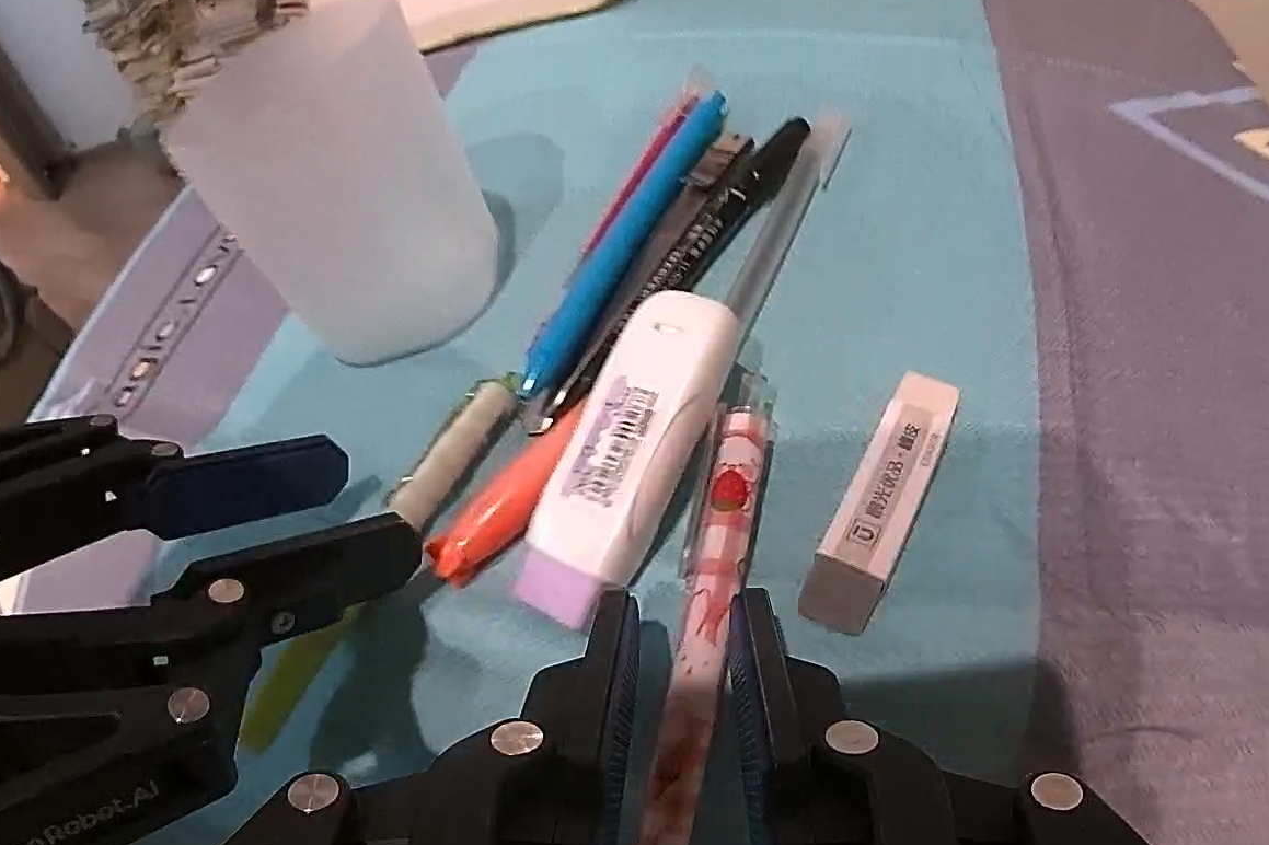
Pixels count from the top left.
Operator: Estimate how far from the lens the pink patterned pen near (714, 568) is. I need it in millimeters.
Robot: About 137 mm from the camera.
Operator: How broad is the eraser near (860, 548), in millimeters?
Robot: Best guess: 16 mm.
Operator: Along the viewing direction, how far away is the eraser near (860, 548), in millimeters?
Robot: 135 mm from the camera.
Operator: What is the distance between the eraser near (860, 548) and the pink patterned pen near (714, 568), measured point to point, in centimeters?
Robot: roughly 3.0 cm
